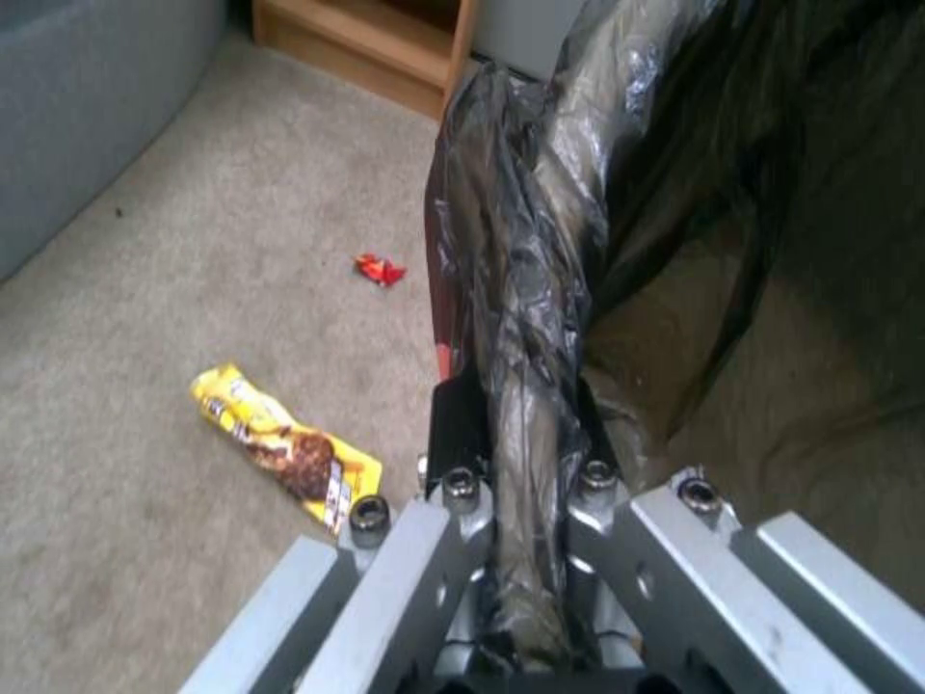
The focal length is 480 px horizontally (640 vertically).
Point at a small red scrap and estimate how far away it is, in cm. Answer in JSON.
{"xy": [380, 270], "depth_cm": 68.7}
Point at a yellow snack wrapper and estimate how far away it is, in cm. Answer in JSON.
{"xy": [286, 447], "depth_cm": 49.0}
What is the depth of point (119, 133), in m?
0.609
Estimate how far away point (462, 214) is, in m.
0.143
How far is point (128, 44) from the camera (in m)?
0.589
